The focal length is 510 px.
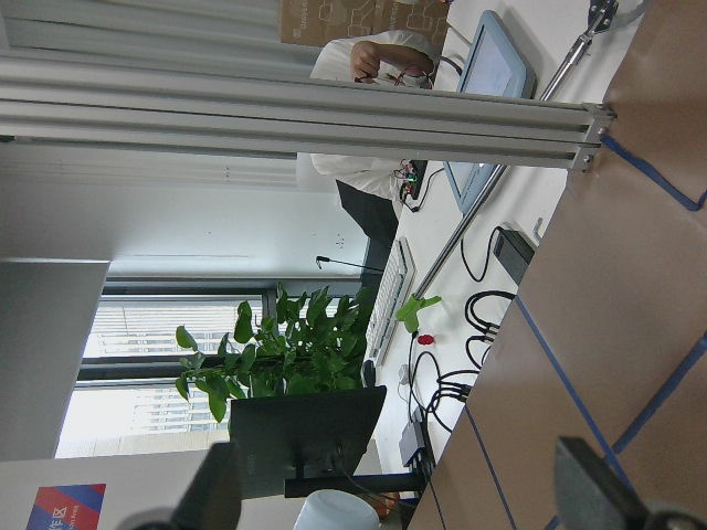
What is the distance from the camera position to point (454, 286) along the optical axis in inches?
41.97

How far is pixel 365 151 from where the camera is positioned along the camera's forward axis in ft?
1.599

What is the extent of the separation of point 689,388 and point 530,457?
0.276 m

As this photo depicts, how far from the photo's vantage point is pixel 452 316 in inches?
42.47

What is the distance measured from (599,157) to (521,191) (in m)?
0.289

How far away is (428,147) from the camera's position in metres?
0.497

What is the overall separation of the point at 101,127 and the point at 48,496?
8.364 ft

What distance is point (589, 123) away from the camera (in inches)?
20.04

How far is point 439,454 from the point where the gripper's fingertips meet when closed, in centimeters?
100.9

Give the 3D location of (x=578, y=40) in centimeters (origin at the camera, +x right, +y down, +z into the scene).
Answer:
(27.9, -28.2, 64.3)

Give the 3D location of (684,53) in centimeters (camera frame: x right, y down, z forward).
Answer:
(28.0, -18.1, 43.5)

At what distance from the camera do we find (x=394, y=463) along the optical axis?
4.662ft

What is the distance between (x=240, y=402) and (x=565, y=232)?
0.673 meters

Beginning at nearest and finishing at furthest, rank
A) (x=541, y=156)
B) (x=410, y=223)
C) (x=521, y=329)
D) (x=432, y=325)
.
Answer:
(x=541, y=156) < (x=521, y=329) < (x=432, y=325) < (x=410, y=223)

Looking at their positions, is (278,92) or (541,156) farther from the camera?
(541,156)

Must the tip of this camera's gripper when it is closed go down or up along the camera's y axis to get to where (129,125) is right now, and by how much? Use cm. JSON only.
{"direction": "up", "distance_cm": 17.7}

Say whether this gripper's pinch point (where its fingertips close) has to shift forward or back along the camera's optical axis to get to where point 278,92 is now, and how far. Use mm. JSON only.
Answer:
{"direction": "forward", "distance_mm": 277}

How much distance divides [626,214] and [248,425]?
2.673 feet

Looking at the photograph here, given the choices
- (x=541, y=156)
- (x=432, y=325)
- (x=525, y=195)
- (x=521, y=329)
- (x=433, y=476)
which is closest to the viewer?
(x=541, y=156)

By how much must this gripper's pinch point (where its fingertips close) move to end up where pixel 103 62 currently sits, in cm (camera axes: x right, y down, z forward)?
(-21.5, -22.1, 25.2)

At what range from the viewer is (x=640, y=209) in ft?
1.583

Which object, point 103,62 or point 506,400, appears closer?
point 103,62

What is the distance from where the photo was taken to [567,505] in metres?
0.136

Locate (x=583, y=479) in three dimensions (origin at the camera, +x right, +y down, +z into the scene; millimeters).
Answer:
(56, 52, 125)

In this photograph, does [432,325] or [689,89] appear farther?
[432,325]

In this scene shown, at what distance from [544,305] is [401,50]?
1017 millimetres

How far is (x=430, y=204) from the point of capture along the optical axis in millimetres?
1196
